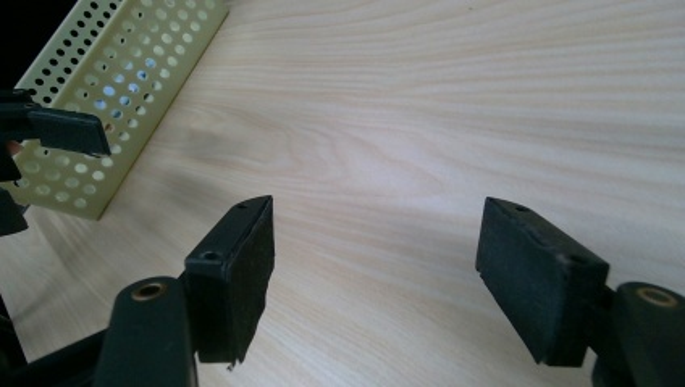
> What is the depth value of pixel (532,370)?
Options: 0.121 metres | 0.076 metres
0.121 metres
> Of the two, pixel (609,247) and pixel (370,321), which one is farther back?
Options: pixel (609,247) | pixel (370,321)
pixel (370,321)
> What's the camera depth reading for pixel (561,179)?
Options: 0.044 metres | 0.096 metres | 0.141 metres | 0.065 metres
0.141 metres
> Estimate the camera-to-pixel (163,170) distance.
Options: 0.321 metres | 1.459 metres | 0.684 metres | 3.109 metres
0.321 metres
